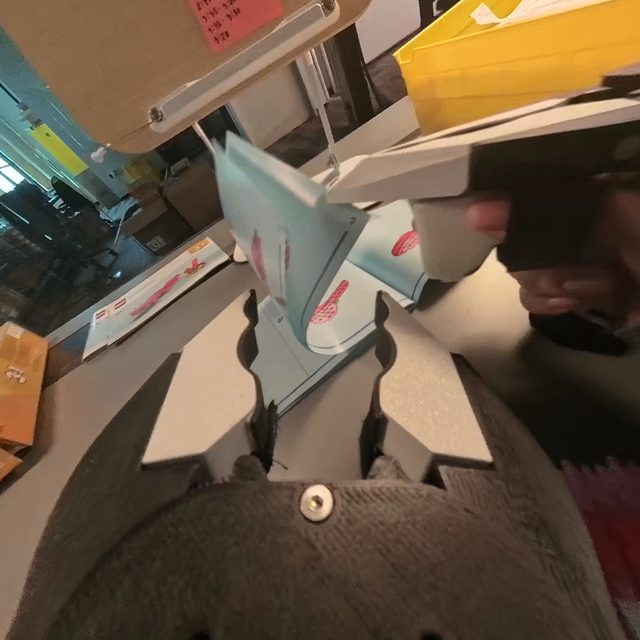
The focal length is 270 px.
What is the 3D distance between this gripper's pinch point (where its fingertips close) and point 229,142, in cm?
10.7

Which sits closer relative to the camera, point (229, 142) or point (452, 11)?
point (229, 142)

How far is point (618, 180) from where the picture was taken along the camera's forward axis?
0.083 m

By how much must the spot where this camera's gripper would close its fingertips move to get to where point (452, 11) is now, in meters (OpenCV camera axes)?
(0.154, -0.344, 0.161)

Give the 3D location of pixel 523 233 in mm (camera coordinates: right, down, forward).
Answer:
(74, -32, 98)

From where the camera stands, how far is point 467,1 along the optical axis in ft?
1.028

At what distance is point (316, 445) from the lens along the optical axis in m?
0.171

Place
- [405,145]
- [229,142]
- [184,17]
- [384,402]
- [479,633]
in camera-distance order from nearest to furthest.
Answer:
[479,633] → [384,402] → [405,145] → [229,142] → [184,17]

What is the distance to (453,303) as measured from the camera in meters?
0.195

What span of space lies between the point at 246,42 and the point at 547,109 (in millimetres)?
297

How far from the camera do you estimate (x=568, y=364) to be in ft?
0.472

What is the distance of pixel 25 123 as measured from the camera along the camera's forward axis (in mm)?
4646

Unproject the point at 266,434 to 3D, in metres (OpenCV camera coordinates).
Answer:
(-0.037, 0.080, 0.188)

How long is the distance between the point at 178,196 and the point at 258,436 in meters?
2.834

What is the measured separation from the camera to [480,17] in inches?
10.08

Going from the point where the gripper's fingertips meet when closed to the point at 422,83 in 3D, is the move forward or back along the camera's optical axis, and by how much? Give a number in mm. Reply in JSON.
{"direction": "forward", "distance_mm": 161}

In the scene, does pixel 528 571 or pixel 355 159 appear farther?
pixel 355 159

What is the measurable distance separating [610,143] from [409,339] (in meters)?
0.074

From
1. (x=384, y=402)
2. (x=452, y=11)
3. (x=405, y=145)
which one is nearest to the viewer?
(x=384, y=402)

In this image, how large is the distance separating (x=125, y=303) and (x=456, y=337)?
0.467m

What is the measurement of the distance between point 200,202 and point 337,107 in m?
2.135

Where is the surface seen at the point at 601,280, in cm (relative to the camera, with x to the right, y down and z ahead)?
(11.9, -1.7, 11.3)

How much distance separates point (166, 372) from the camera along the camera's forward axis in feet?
0.274

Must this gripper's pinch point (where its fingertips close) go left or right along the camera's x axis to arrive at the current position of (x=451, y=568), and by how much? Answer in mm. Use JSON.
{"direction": "right", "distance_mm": 21}

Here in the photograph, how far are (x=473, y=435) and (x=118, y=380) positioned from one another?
0.363m

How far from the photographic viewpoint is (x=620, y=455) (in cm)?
11.6

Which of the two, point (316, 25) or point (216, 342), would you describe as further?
point (316, 25)
